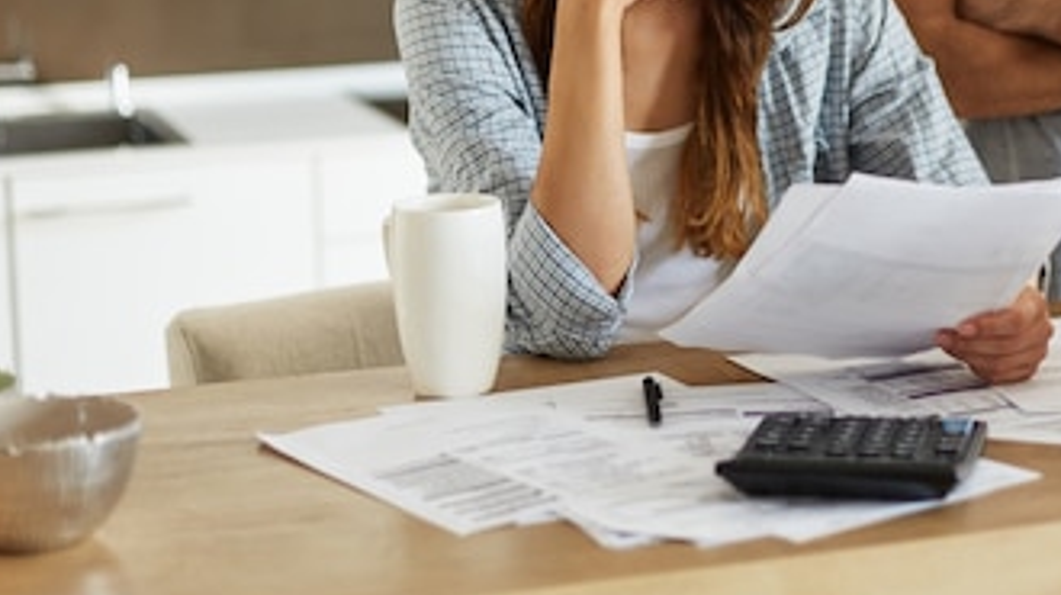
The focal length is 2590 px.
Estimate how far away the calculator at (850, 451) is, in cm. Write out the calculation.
Edges: (721, 459), (970, 470)
Physical size ≈ 16.5 cm
Apparent size = √((970 − 721)² + (470 − 459)²) = 249 px
Depth = focal length × physical size ÷ apparent size = 2590 × 16.5 ÷ 249 = 171.6 cm
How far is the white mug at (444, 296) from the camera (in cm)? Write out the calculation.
Edges: (444, 192), (444, 399)
Physical size ≈ 15.6 cm
Apparent size = 399 − 192 = 207 px
Depth = focal length × physical size ÷ apparent size = 2590 × 15.6 ÷ 207 = 195.2 cm
